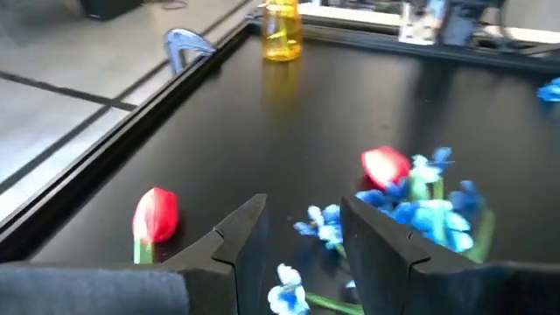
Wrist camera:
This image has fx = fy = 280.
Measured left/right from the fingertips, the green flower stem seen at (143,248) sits 12.0cm to the left.
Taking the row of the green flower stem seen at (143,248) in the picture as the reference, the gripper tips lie above it.
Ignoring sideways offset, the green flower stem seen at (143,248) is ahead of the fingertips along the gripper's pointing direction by 8.8cm.
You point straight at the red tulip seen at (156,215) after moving 11.3cm to the left and 6.7cm down.
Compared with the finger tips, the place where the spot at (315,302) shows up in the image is lower.
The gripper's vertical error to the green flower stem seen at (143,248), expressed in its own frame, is 8.5cm down.
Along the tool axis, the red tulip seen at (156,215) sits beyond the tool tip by 10.5cm.
